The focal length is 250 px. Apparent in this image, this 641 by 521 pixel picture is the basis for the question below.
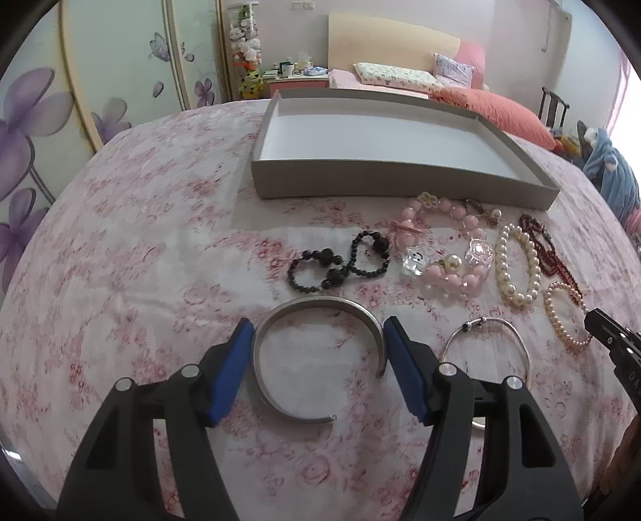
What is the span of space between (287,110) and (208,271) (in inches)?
10.09

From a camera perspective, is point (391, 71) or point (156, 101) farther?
point (391, 71)

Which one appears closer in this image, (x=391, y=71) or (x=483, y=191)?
(x=483, y=191)

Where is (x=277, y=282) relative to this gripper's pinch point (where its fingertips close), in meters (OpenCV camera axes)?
(-0.024, -0.023, 0.010)

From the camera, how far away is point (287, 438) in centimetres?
9.1

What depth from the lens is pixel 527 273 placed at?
145 millimetres

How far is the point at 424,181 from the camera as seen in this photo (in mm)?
171

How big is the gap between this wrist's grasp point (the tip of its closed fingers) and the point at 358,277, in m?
0.037

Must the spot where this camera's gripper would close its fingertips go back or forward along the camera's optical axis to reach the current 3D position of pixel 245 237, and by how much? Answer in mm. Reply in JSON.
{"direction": "forward", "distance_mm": 30}

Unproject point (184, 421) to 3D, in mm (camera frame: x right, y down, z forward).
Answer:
(-36, 43, 49)

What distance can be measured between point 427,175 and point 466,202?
0.173 feet

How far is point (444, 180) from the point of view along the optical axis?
0.169 meters

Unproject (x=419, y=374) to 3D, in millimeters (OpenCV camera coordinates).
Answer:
(33, 38, 71)

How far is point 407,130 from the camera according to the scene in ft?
0.885

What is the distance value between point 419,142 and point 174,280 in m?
0.283

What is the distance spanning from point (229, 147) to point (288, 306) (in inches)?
8.05

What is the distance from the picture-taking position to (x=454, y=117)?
29.7 centimetres

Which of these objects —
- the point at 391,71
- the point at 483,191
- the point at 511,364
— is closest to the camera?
the point at 511,364

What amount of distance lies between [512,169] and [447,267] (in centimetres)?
24.3

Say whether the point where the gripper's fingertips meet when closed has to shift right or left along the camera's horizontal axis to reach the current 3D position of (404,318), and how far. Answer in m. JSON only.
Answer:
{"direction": "right", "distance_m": 0.047}

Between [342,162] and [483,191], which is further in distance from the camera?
[483,191]

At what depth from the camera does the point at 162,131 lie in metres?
0.297

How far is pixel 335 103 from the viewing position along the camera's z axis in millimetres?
290

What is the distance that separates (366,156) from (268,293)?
0.544ft

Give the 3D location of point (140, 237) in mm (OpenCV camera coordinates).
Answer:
(-146, -20, 161)

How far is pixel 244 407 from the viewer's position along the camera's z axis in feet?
0.325

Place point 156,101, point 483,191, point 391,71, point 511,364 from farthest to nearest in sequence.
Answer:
1. point 391,71
2. point 156,101
3. point 483,191
4. point 511,364
